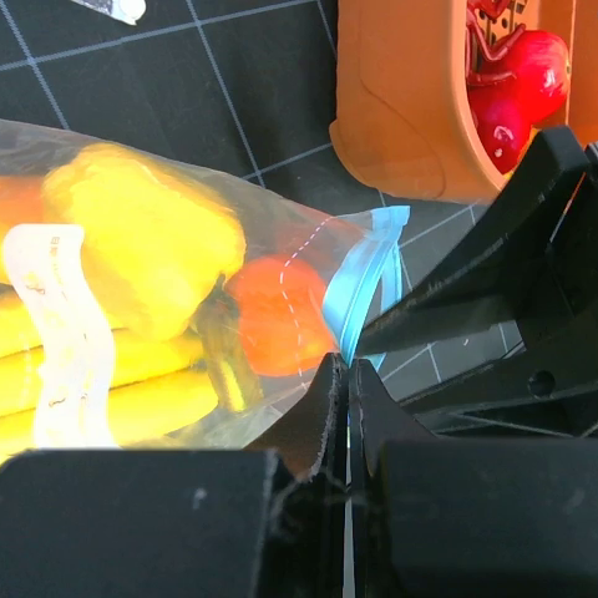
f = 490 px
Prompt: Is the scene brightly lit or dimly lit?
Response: Brightly lit.

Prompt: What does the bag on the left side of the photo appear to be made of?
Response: It appears to be made of clear, flexible plastic.

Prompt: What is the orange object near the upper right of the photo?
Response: It is an open container or basket holding shiny red items.

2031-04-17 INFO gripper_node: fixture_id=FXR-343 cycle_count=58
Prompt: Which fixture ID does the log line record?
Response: FXR-343

